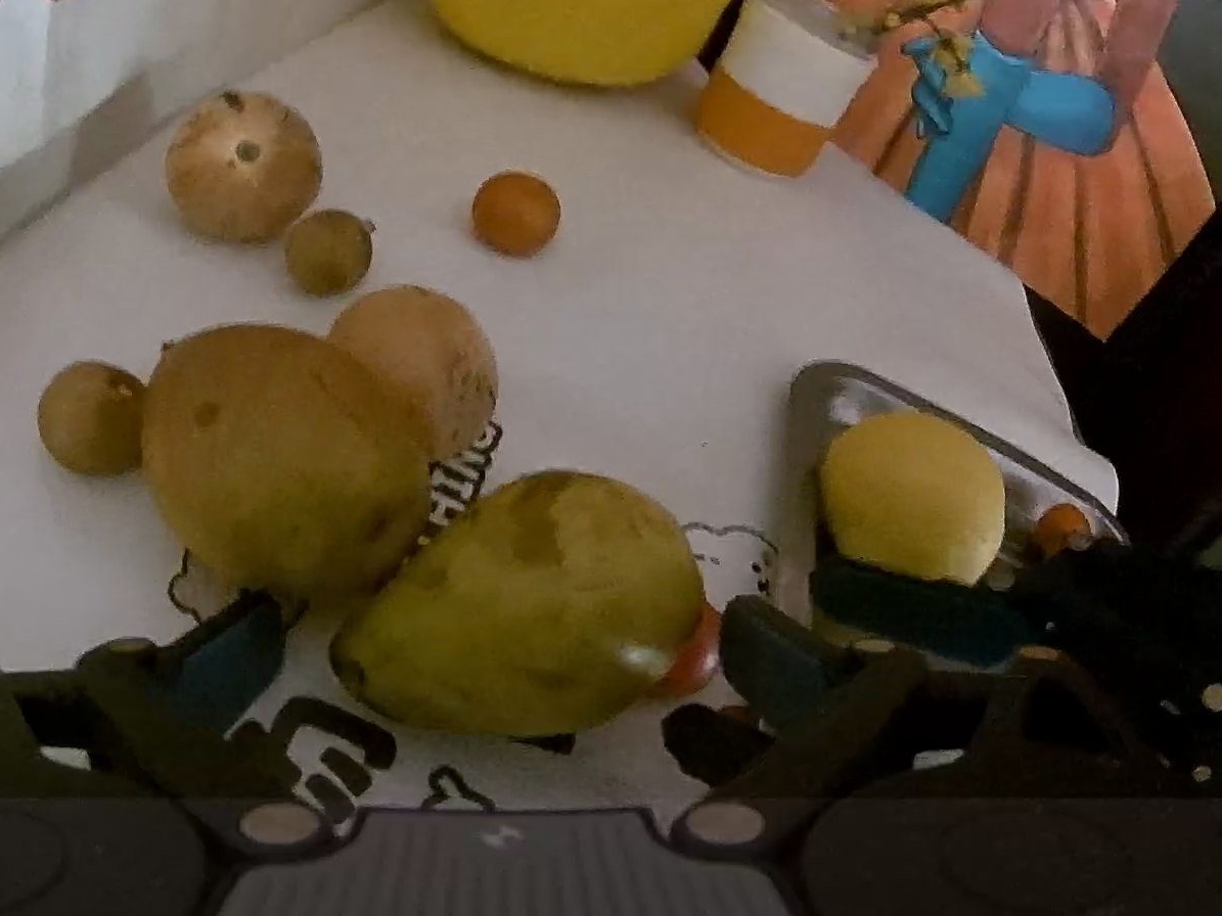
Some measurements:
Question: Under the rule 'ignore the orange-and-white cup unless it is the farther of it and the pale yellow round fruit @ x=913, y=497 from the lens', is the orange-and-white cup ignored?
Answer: no

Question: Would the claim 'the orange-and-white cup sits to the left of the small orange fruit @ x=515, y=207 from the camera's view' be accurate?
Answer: no

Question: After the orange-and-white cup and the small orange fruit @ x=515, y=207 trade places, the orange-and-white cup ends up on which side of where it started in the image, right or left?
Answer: left

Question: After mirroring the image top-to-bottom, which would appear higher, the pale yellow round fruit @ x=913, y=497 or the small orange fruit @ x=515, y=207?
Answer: the pale yellow round fruit

